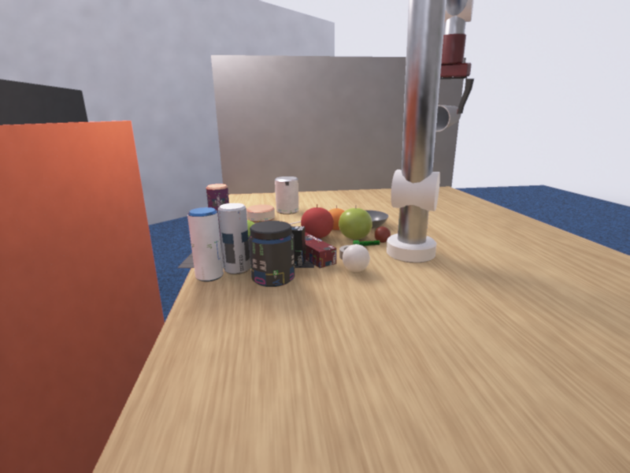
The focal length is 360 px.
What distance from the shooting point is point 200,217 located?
640mm

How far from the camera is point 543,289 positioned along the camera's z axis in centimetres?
64.0

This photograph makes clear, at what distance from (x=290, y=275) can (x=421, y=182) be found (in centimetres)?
31.9

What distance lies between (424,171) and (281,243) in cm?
32.0

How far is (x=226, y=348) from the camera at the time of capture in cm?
48.7

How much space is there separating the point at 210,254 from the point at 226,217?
73mm

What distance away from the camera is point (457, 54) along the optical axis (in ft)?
3.519

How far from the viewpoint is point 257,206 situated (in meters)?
1.097

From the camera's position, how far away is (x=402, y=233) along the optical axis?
773 mm

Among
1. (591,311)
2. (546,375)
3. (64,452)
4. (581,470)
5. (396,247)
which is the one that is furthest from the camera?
(64,452)

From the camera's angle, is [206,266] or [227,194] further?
[227,194]

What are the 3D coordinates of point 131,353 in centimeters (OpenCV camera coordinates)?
(-62.5, 39.9, 122.7)

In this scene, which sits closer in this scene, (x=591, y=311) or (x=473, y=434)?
(x=473, y=434)

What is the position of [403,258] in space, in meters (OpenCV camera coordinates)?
(0.187, 0.046, 0.761)

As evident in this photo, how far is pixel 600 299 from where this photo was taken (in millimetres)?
603

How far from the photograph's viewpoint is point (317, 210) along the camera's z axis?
888 mm

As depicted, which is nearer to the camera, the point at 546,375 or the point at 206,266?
the point at 546,375

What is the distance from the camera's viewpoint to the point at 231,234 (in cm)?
68.2

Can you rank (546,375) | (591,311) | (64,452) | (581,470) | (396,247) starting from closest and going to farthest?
(581,470), (546,375), (591,311), (396,247), (64,452)

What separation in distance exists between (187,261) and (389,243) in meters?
0.440

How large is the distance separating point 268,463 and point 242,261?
42.2 cm

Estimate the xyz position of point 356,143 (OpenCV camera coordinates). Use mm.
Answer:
(166, -372, 1447)

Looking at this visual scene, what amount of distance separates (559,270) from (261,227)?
59.4 cm
